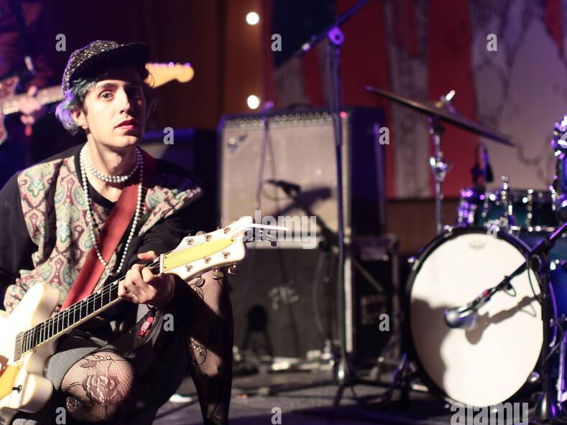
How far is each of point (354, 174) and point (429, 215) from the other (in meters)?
1.42

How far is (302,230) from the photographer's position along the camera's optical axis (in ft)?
20.1

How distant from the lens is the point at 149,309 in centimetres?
322

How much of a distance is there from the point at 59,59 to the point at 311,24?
2143 millimetres

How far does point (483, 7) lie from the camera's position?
23.3 feet

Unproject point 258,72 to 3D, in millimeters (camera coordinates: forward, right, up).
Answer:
(7979, -203, 1130)

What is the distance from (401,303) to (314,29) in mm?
3831

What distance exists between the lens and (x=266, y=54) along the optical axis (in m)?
8.11

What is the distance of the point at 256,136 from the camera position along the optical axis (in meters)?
6.34

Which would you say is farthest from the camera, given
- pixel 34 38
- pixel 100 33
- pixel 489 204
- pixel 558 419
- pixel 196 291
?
pixel 100 33

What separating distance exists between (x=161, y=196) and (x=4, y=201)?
1.79ft

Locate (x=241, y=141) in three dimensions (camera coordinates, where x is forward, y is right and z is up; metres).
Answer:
(6.41, -0.28, 0.46)

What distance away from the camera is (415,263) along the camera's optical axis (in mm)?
4634

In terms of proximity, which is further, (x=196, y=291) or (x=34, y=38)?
(x=34, y=38)

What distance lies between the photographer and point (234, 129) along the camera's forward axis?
645cm

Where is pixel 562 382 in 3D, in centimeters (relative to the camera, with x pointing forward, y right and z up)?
(423, 121, -74)

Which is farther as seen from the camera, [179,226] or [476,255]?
[476,255]

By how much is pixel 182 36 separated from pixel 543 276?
4.32 metres

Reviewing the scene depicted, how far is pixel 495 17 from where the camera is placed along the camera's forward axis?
23.0 feet

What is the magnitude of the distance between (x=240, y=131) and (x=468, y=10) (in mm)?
2016

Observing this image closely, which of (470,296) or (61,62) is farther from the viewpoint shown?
(61,62)

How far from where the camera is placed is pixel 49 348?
307cm

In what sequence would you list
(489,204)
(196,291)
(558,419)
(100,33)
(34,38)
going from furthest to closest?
(100,33)
(34,38)
(489,204)
(558,419)
(196,291)
